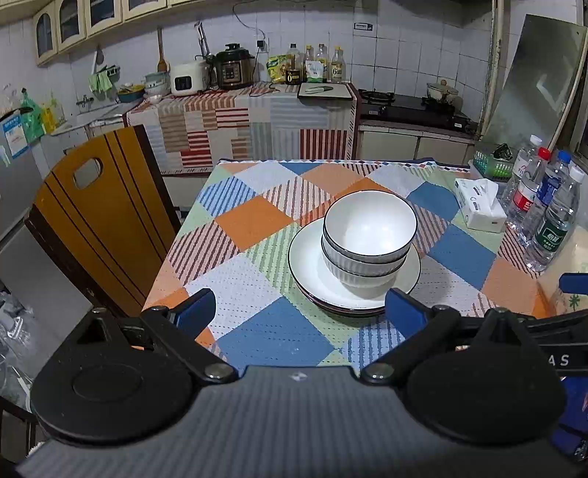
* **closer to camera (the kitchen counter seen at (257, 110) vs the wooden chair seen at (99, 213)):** The wooden chair
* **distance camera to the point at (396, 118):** 1373 mm
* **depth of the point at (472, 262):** 445 mm
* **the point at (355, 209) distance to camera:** 385 mm
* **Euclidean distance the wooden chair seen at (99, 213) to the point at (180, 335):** 607 mm
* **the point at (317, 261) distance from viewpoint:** 433 mm
